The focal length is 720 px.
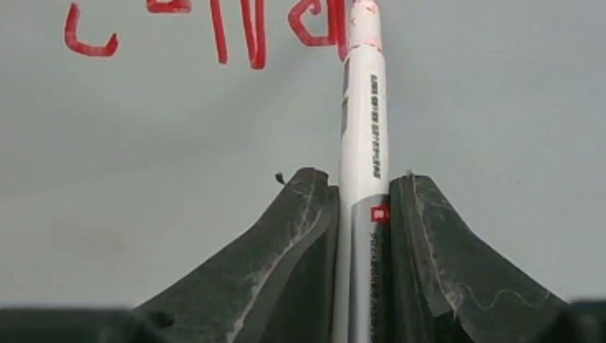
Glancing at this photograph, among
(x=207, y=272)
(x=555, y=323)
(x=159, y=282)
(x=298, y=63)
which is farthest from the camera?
(x=159, y=282)

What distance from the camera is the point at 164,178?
233 mm

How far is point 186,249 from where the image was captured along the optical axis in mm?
254

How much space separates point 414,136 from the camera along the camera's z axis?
0.23 m

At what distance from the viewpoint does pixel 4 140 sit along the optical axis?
221mm

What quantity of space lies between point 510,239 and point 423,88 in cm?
7.7

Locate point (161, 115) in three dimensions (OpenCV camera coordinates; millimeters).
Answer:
(-41, -17, 216)

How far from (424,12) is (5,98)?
12.1 cm

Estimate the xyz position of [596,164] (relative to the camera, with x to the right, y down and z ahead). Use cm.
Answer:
(10.0, -0.2, 23.6)

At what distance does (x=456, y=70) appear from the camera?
0.21 m

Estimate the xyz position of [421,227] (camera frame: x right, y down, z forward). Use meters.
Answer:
(0.018, 0.008, 0.106)

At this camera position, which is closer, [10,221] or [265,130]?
[265,130]

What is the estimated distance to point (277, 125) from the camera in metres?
0.22

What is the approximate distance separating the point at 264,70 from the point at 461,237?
117 mm

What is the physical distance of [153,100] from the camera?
21.3cm

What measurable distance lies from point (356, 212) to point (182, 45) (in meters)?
0.09

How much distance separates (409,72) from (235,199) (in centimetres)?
7.2

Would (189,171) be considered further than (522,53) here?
Yes

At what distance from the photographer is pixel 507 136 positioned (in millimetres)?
226

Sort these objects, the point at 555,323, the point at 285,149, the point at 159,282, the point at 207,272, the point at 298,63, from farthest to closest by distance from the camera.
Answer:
1. the point at 159,282
2. the point at 285,149
3. the point at 298,63
4. the point at 207,272
5. the point at 555,323

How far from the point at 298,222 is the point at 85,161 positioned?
0.13 metres

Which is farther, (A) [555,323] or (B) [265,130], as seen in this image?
(B) [265,130]

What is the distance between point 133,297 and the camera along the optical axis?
0.27 metres
